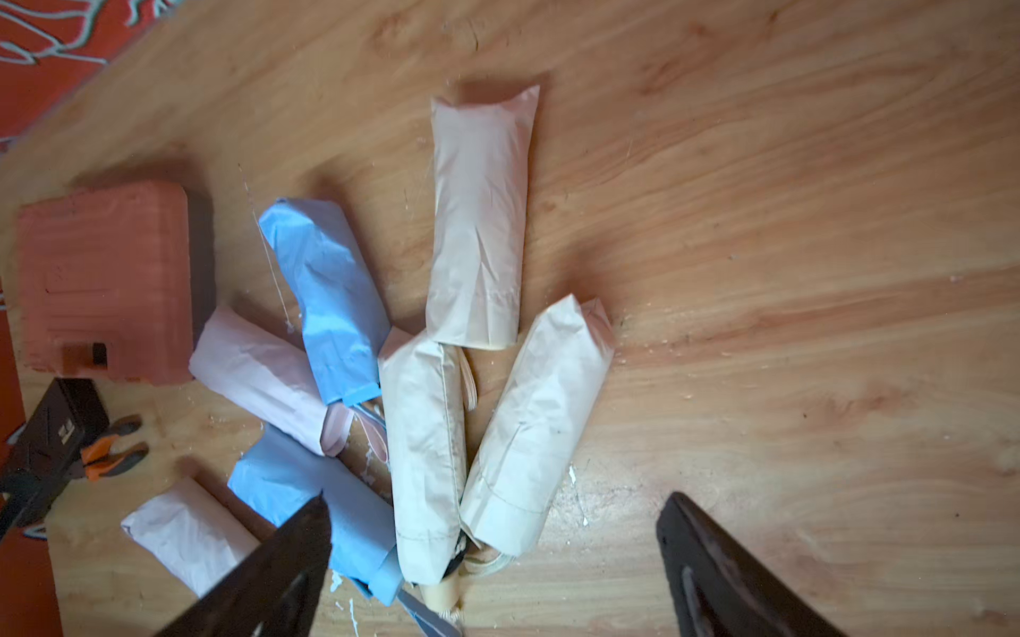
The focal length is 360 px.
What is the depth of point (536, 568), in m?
0.284
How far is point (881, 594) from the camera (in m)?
0.212
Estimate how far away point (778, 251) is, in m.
0.223
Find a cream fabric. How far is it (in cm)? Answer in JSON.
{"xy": [479, 134], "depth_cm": 23.9}
